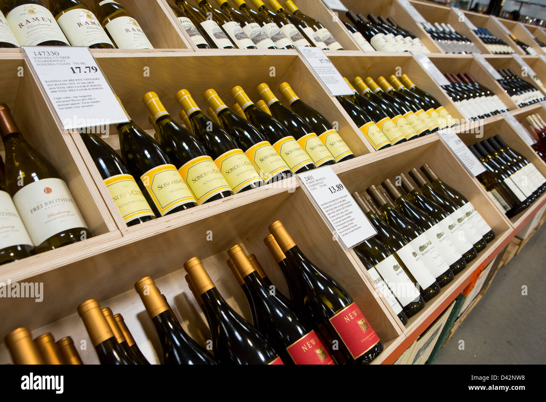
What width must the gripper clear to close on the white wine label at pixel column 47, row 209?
8.8 centimetres
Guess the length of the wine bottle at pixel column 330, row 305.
30.5 centimetres
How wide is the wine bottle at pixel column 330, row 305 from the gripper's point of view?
7.0 centimetres
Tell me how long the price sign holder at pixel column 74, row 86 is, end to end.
17.5 centimetres
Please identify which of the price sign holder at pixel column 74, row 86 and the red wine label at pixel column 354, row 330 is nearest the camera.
The price sign holder
